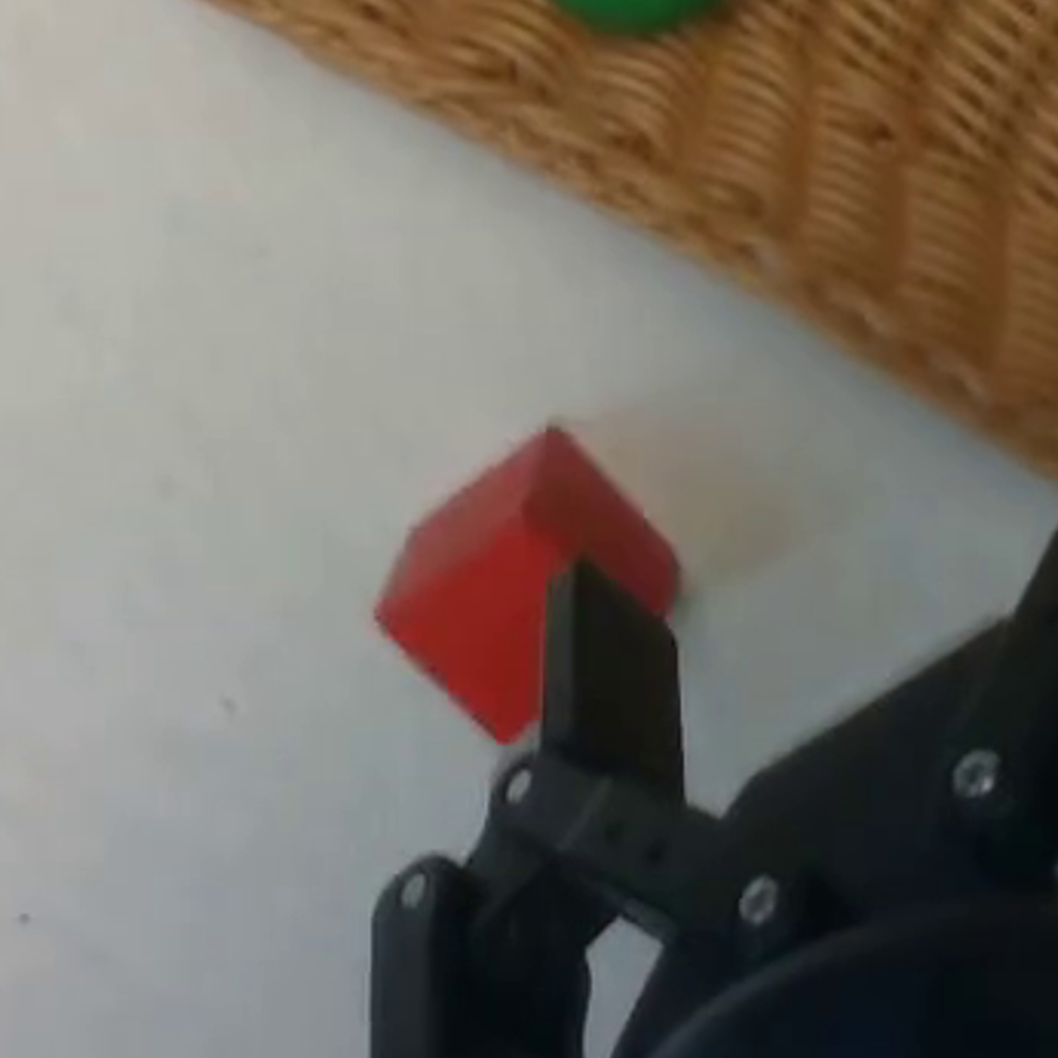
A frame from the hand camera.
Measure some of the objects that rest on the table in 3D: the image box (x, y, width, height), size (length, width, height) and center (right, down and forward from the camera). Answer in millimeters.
- red cube: [377, 426, 301, 319]; [52, 50, 50]; [1, 10, 454] mm

